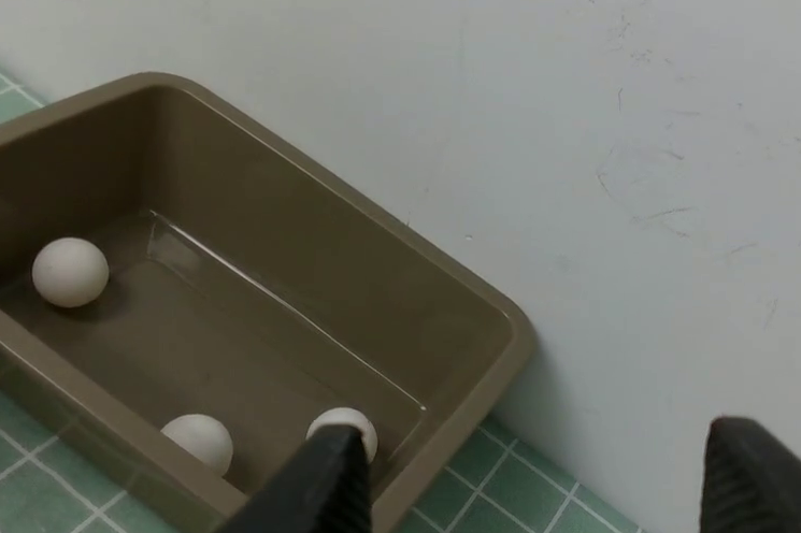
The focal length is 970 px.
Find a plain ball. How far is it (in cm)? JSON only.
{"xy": [72, 263], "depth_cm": 57.6}
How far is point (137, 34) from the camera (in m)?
0.65
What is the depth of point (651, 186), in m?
0.53
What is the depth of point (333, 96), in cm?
60.3
